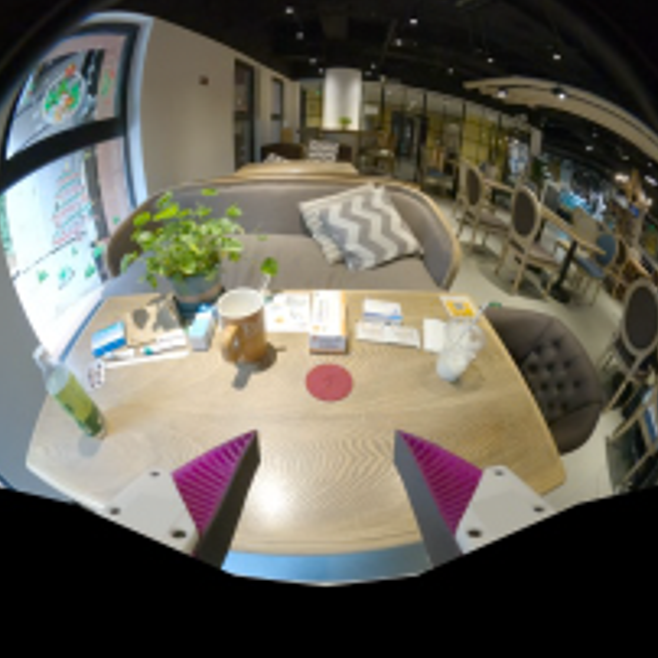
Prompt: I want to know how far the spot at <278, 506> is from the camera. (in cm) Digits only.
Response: 35

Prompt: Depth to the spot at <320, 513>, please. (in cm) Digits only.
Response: 35

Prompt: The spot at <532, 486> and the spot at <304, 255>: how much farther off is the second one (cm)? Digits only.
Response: 103

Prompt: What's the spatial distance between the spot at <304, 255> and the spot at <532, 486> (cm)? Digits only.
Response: 132

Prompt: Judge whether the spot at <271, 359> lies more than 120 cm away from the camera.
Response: no

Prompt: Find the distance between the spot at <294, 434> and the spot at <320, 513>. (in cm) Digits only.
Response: 14

